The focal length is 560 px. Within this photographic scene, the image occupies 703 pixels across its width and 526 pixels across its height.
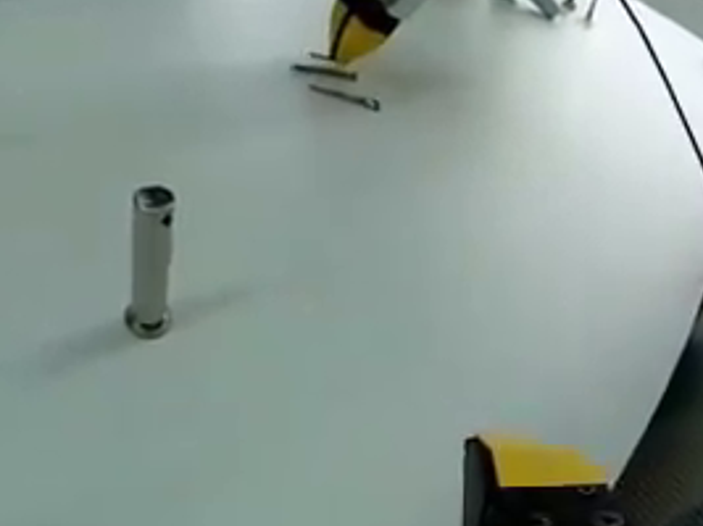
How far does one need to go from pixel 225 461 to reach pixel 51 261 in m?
0.113

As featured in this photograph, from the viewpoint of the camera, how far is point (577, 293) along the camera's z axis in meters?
0.299

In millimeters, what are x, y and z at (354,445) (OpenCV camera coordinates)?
(3, 66, 196)

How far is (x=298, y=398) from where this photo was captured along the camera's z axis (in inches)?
7.99

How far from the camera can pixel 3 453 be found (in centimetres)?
14.8

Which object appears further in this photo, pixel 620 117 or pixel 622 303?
pixel 620 117

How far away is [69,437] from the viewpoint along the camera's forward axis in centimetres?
16.2

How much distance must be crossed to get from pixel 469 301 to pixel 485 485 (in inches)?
6.81

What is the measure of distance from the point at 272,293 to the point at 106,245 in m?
0.076

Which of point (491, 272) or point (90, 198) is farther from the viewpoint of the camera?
point (491, 272)

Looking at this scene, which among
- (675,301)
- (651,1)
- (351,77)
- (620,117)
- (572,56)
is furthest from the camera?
(651,1)

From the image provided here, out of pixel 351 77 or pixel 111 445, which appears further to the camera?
pixel 351 77

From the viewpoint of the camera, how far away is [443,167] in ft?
1.162

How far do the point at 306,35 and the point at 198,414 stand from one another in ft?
1.220

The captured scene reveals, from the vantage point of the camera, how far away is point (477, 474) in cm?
10.7

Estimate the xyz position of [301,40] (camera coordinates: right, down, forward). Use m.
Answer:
(-0.037, -0.189, 0.449)

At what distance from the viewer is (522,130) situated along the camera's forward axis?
436 mm

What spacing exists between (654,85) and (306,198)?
0.694 m

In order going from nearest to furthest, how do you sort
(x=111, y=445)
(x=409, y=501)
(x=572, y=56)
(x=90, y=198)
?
1. (x=111, y=445)
2. (x=409, y=501)
3. (x=90, y=198)
4. (x=572, y=56)

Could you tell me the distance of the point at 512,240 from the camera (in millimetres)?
317

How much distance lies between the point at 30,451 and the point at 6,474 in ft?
0.039

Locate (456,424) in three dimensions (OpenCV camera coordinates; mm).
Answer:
(44, 64, 216)

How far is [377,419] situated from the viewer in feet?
0.678
